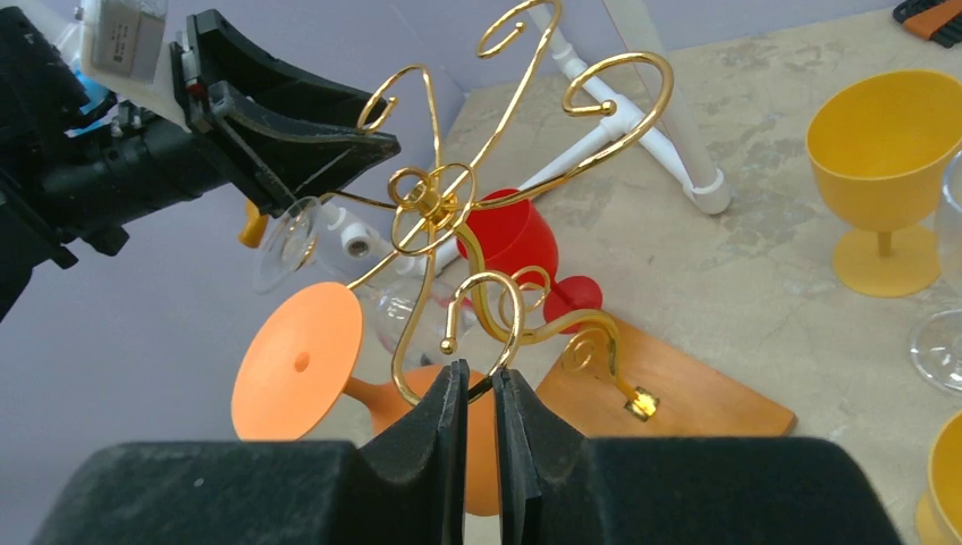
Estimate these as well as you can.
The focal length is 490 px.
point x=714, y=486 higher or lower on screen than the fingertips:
lower
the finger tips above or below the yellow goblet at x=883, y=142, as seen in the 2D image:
below
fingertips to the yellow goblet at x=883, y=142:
35.4 centimetres
